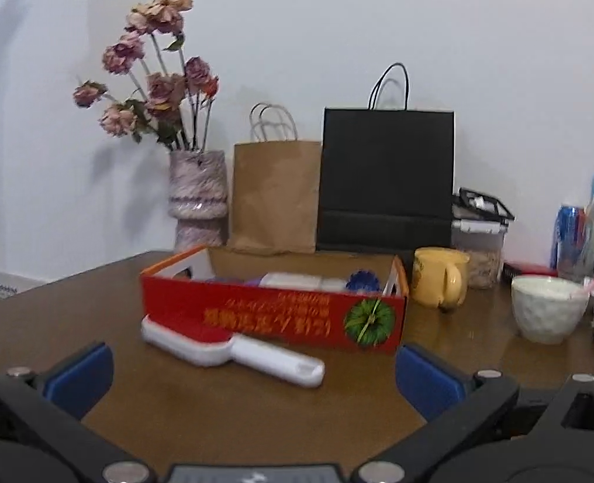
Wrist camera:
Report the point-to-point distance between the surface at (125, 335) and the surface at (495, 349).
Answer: about 465 millimetres
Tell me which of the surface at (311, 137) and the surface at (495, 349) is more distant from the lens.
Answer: the surface at (311, 137)
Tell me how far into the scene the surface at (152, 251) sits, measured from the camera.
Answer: about 1017 millimetres
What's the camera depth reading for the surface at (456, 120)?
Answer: about 849 millimetres
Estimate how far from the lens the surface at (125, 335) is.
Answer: about 504 millimetres
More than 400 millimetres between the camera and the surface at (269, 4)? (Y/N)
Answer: Y
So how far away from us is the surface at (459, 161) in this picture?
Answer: about 862 millimetres
